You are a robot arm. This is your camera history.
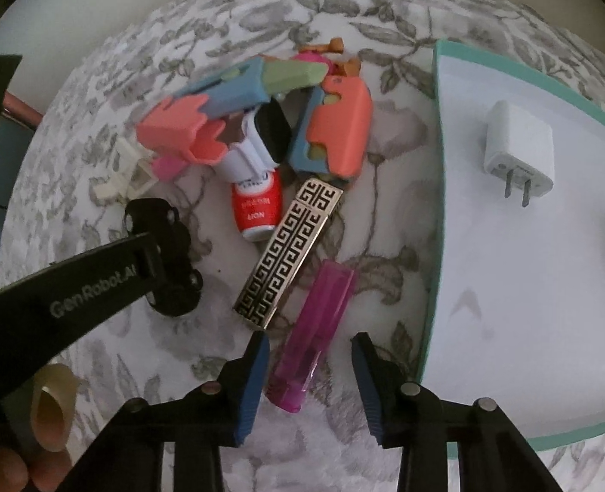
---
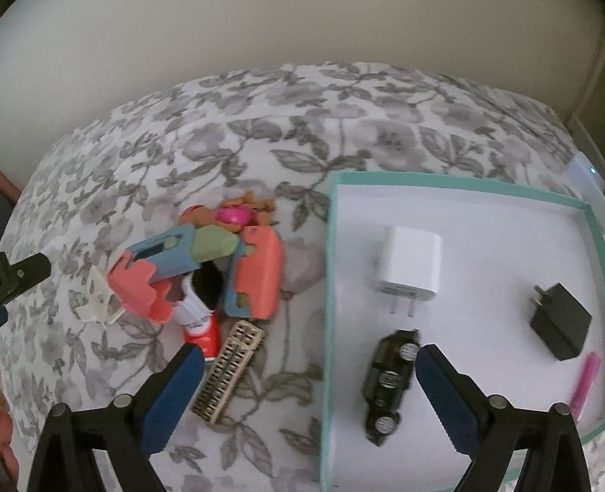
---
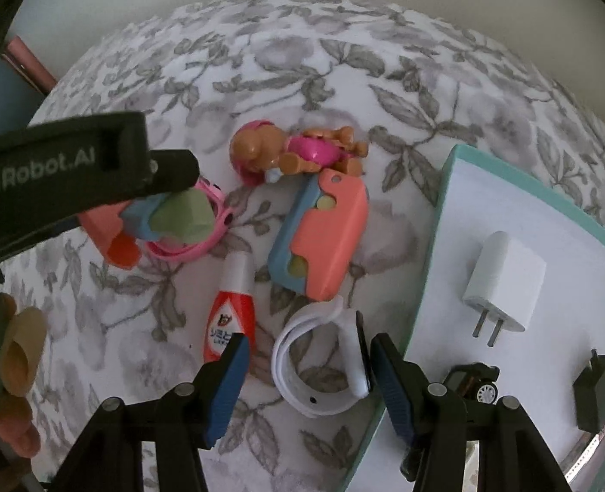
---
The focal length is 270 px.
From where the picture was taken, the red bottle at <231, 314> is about 5.1 in away.
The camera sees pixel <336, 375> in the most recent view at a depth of 5.2 in.
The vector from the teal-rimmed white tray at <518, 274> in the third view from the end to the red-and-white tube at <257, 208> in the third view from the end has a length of 5.7 in.
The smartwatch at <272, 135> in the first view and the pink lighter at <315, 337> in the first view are 4.1 in apart.
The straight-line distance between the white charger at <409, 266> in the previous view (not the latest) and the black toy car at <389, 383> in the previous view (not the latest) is 2.9 in.
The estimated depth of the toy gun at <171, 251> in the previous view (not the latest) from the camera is 6.2 in.
